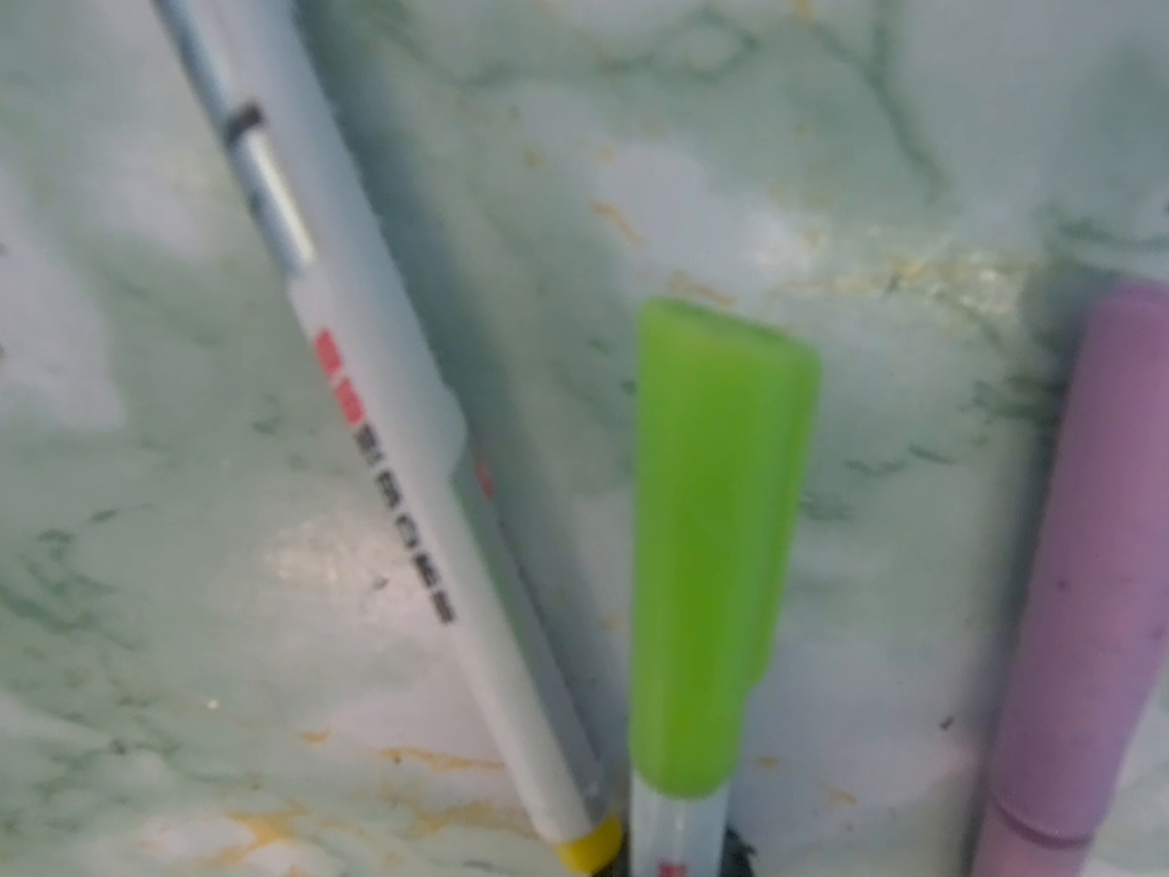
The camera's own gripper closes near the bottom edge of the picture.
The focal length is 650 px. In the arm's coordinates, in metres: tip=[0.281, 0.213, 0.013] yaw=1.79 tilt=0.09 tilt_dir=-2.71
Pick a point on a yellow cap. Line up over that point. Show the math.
Yellow cap: at (586, 854)
Spot straight below the gripper: (649, 872)
Offset right in the image: about -0.009 m
Offset up in the image: about 0.011 m
Image right, in the arm's axes = (cos(yaw), sin(yaw)) = (cos(1.79), sin(1.79)) = (-0.217, 0.976)
Image up, in the arm's axes = (-sin(yaw), cos(yaw)) = (-0.976, -0.217)
Move = offset right * image right + offset up * image up = -0.009 * (-0.217, 0.976) + 0.011 * (-0.976, -0.217) = (-0.009, -0.011) m
Target = tip + move = (0.281, 0.213) + (-0.009, -0.011) = (0.272, 0.202) m
Distance to move = sqrt((-0.009)^2 + (-0.011)^2) = 0.014 m
Lined up before the move (within 0.02 m)? 0.014 < 0.02, so yes
